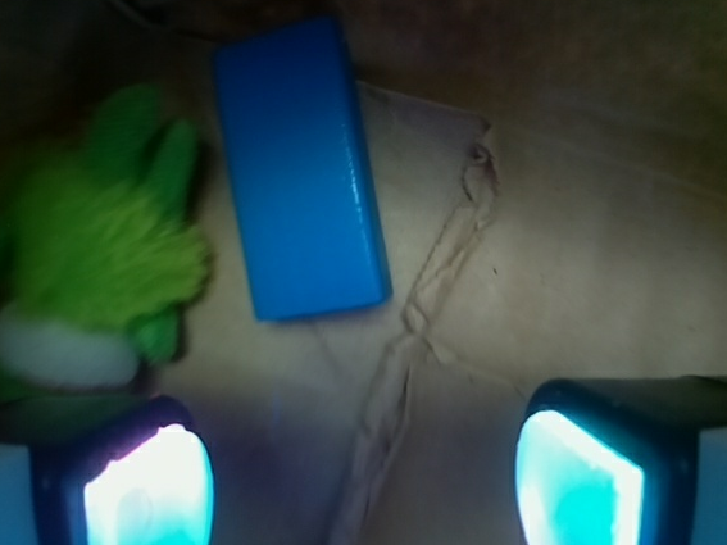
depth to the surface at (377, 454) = 3.9 in
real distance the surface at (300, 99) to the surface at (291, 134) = 0.3 in
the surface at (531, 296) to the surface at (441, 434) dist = 1.5 in
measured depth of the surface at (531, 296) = 3.8 in
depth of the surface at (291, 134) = 3.4 in
